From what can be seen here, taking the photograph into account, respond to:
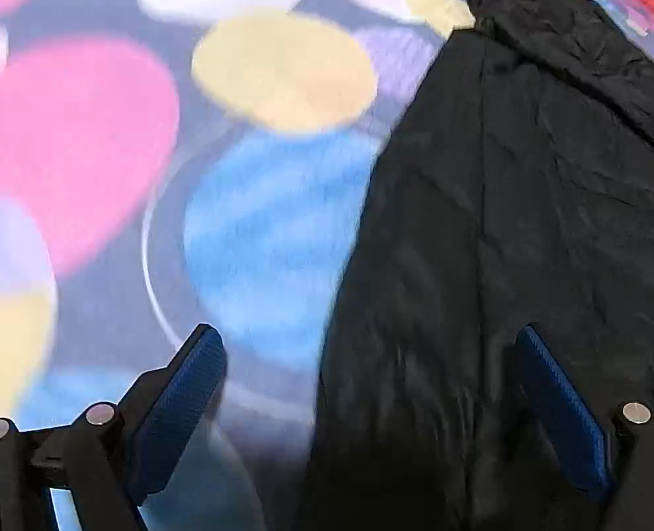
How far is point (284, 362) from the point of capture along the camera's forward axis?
0.431ft

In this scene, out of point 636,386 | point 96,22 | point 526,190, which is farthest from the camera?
point 96,22

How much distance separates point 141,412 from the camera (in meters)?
0.077

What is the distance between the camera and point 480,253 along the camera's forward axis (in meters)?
0.141

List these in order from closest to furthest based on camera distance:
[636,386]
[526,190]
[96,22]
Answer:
1. [636,386]
2. [526,190]
3. [96,22]

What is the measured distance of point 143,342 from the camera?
0.121 meters

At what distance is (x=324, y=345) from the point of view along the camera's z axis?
0.440 ft

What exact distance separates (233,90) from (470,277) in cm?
13.9

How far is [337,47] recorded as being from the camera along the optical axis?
0.720 feet

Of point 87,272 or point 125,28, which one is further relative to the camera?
point 125,28

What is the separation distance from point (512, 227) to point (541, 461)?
0.291 ft

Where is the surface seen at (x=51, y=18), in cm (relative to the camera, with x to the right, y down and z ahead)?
(-18.2, -14.7, 17.9)

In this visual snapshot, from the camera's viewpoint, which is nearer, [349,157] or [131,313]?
[131,313]

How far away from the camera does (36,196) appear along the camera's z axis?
0.428 ft

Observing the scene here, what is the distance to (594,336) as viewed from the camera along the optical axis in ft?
0.417

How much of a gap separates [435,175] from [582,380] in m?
0.105

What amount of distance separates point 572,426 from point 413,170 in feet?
0.388

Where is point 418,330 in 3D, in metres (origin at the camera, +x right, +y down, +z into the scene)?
(0.029, 0.021, 0.126)

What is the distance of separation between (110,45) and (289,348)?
0.612 feet

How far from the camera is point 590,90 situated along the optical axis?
226mm

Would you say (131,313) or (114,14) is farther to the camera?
(114,14)

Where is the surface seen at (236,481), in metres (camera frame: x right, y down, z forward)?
(-0.028, 0.064, 0.106)

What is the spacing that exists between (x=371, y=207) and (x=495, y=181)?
56 millimetres
